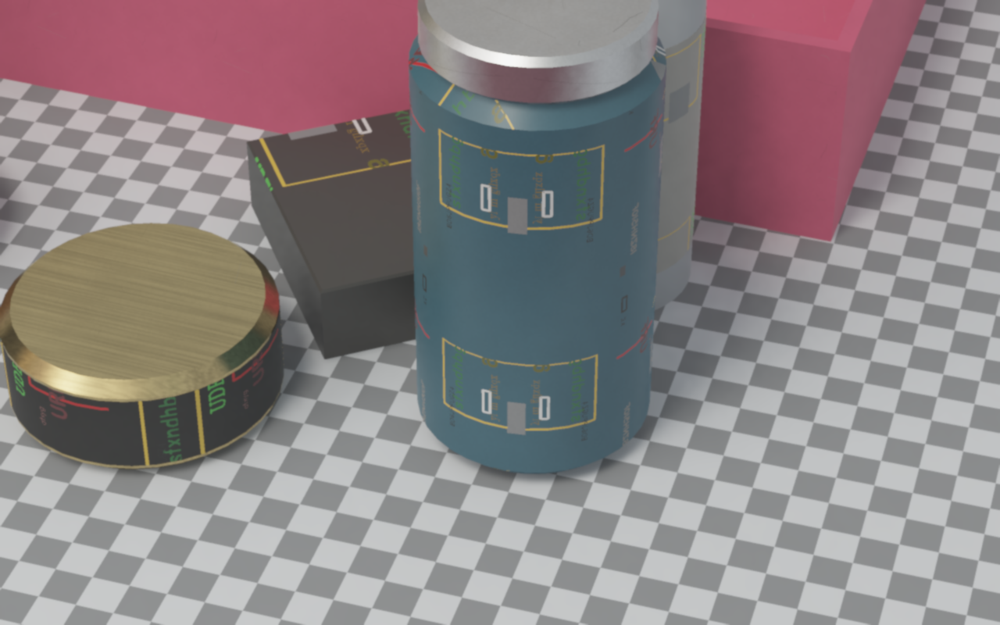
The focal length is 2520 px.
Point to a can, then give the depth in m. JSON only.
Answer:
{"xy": [142, 345], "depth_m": 0.744}

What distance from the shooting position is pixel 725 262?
834 mm

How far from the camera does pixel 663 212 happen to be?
0.791 metres

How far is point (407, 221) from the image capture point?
80.5cm

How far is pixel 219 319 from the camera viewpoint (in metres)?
0.754

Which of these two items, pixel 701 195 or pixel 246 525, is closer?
pixel 246 525

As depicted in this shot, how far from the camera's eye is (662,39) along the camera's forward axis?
749 mm

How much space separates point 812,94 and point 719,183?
5.1 centimetres

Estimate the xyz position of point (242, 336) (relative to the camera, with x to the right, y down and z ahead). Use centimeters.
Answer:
(-7.6, 0.7, 74.8)

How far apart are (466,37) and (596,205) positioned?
60 millimetres

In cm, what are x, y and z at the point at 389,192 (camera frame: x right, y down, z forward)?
(-3.6, -3.9, 81.7)

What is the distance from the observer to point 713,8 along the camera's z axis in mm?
954

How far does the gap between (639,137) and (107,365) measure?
0.569 feet

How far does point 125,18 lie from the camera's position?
88.5cm

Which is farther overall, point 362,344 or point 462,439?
point 362,344

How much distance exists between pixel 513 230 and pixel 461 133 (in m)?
0.032

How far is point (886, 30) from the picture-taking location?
0.869 metres
